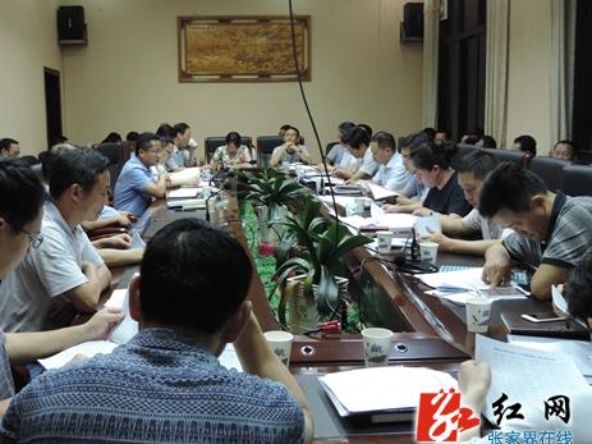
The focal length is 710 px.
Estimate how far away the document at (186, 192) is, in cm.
535.2
